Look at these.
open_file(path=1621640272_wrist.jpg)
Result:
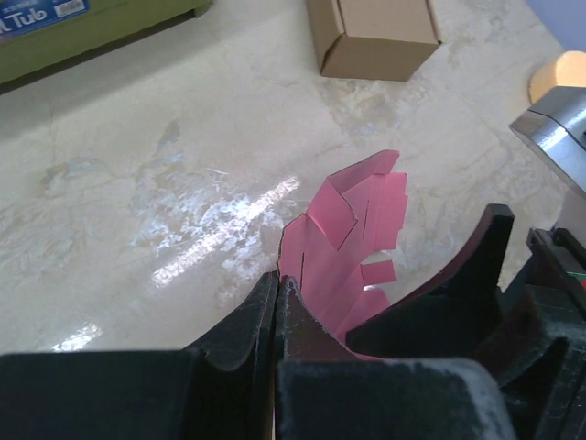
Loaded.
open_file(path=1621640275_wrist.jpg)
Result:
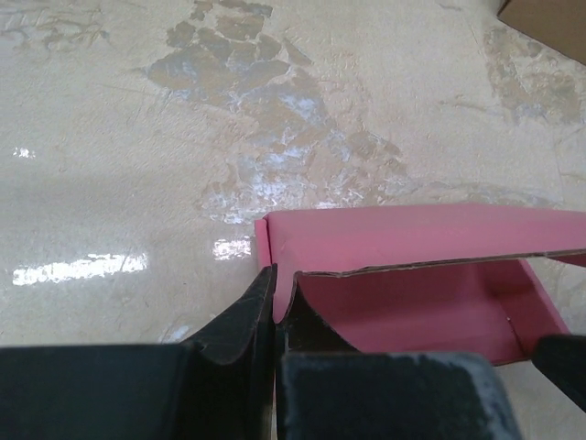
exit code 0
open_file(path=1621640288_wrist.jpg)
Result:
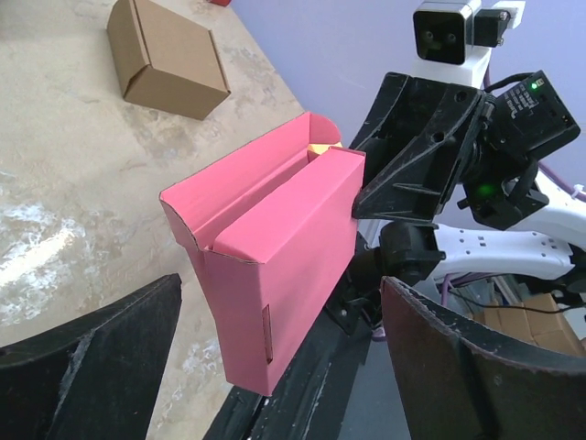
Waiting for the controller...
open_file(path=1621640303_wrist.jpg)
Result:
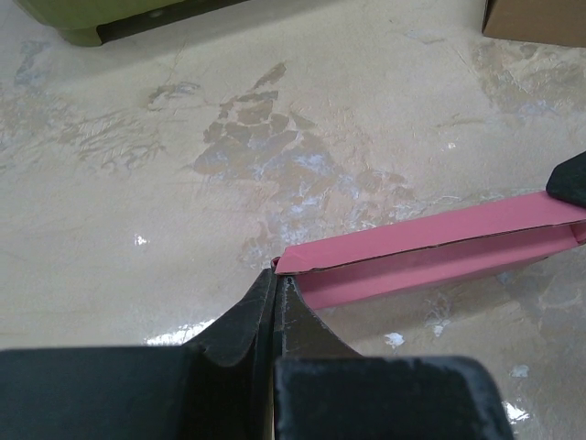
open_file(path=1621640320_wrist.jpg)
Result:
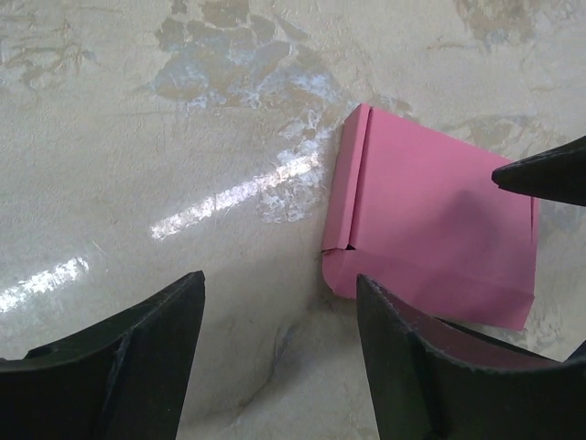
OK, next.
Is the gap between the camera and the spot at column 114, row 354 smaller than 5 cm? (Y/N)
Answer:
N.
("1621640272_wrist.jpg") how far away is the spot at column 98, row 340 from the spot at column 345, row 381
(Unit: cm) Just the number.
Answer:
28.6
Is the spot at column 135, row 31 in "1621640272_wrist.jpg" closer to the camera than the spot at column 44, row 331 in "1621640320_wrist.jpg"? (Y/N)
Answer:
N.
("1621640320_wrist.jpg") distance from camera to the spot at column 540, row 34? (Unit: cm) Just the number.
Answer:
28.8
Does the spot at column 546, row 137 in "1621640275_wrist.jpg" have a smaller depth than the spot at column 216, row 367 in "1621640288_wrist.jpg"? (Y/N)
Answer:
Y.
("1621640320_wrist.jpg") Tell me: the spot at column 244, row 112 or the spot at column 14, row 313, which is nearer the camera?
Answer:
spot at column 14, row 313
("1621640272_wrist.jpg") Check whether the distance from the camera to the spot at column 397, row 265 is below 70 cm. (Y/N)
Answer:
Y.
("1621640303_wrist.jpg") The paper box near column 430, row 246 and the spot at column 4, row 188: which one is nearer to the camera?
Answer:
paper box near column 430, row 246
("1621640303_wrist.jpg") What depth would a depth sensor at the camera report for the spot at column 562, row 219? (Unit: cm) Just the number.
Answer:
13.9
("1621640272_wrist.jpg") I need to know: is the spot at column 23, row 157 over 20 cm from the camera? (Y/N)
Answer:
Y.
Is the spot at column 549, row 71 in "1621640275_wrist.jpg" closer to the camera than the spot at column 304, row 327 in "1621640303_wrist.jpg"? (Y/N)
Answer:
N.
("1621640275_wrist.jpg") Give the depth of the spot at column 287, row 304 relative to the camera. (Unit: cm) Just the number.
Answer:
10.5
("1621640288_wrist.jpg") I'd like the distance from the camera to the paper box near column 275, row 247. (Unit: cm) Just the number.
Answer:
13.8
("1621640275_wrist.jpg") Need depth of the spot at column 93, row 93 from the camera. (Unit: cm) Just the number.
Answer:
19.4
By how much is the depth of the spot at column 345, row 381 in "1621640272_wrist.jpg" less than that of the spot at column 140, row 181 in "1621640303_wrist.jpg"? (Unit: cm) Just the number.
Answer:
24.1
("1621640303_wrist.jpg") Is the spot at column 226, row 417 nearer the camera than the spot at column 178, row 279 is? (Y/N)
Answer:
Y.
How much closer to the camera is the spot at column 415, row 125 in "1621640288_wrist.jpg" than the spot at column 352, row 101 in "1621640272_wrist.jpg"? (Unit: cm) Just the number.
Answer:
10.6
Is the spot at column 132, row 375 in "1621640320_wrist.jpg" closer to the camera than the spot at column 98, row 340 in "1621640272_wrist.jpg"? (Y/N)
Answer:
Y.
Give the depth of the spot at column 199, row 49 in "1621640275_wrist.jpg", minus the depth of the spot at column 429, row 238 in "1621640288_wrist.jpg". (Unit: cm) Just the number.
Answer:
-28.3
